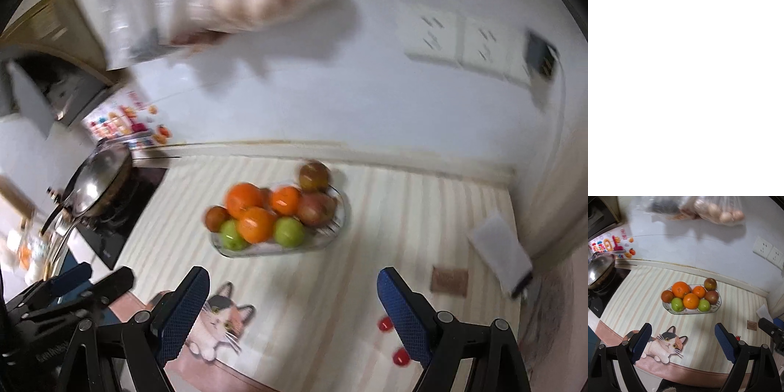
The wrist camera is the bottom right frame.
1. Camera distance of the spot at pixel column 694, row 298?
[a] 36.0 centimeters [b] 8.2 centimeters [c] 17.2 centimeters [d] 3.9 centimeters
a
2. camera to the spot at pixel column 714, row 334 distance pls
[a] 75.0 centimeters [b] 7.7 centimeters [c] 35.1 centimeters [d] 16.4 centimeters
c
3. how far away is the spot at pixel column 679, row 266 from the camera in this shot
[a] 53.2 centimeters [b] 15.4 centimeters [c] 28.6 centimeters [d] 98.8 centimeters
a
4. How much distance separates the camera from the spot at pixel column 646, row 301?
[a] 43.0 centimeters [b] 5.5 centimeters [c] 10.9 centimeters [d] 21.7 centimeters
a
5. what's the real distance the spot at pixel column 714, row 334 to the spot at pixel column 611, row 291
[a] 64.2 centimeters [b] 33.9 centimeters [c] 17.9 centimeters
a
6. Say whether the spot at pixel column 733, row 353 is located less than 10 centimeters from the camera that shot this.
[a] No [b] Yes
b
